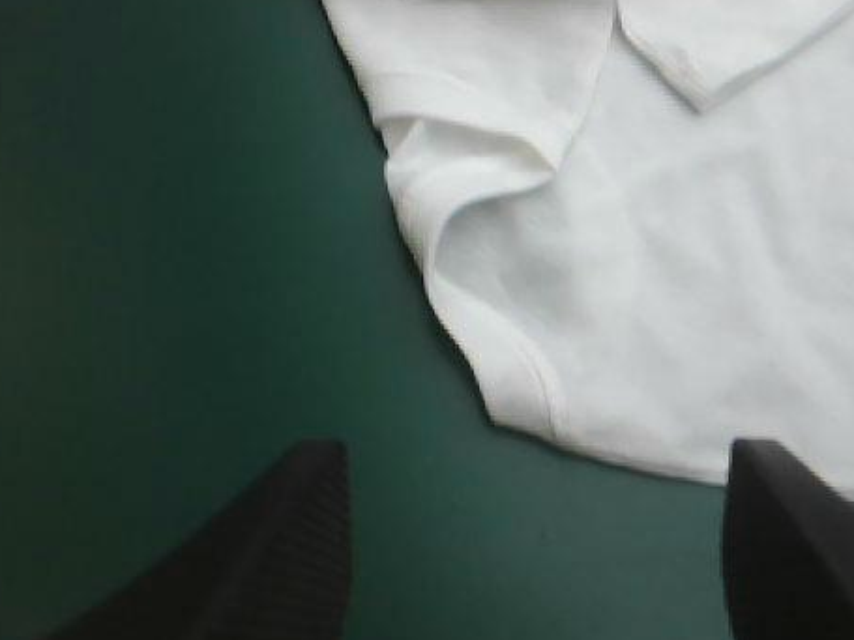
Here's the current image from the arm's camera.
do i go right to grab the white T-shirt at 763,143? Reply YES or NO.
YES

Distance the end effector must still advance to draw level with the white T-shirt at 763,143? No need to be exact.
27 centimeters

